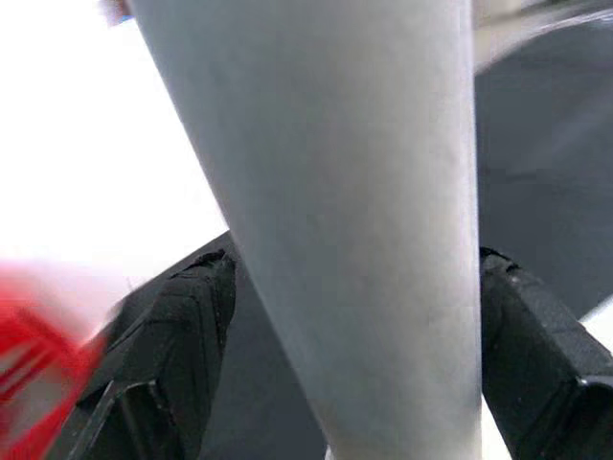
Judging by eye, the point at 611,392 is 57 mm from the camera.
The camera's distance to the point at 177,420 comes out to 65 mm.
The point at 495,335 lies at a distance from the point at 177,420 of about 60 mm.
